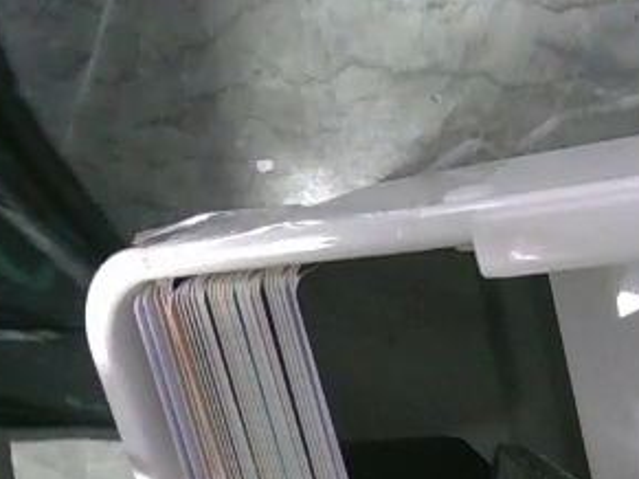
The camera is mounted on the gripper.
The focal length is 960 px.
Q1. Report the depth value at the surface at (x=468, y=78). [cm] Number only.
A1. 17

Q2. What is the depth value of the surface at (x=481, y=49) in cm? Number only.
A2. 16

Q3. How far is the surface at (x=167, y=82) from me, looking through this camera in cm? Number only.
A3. 20

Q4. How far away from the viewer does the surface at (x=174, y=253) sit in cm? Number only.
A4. 13

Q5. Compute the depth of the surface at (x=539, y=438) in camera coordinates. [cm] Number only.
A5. 16

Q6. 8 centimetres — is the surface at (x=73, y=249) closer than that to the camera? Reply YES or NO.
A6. NO

